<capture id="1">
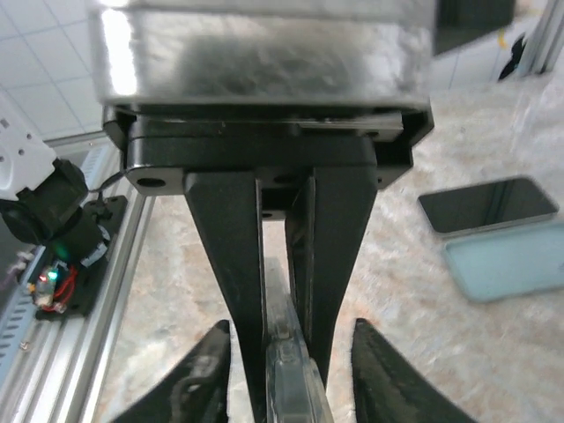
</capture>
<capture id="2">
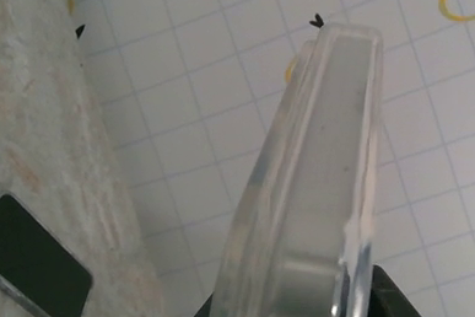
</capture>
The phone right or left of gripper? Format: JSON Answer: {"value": "left"}
